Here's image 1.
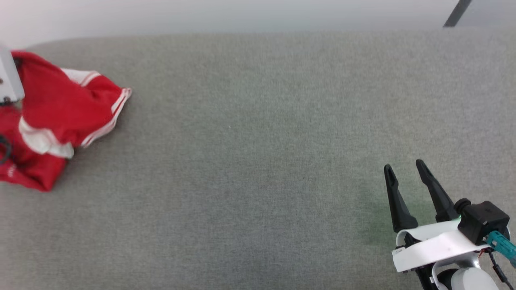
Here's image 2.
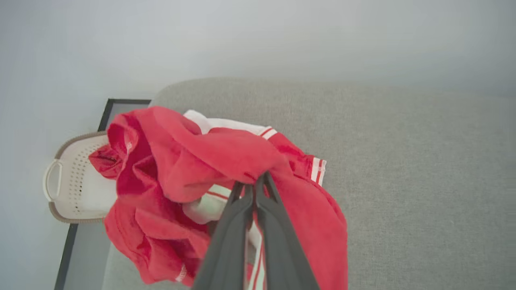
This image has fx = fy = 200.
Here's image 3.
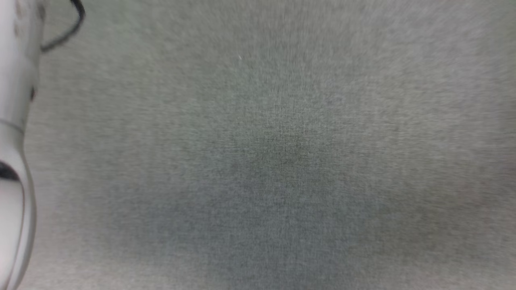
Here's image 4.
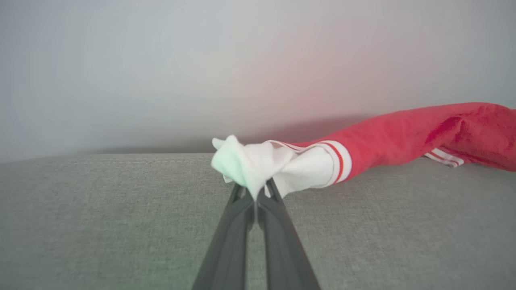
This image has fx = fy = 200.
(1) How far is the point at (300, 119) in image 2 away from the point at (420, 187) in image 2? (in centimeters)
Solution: About 19.2 centimeters.
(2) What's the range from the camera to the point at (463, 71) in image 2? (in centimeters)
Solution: About 43.4 centimeters.
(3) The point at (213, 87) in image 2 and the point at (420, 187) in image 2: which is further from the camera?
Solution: The point at (213, 87) in image 2.
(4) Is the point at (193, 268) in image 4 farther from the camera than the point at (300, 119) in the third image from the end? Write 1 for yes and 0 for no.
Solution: 0
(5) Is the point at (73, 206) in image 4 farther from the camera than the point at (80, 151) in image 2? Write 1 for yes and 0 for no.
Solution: 0
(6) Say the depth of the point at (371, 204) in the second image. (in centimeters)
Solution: About 25.9 centimeters.
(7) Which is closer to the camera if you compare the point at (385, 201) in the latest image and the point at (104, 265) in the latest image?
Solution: The point at (104, 265) in the latest image.
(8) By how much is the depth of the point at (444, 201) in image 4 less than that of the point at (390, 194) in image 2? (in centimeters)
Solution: 7.8 centimeters.
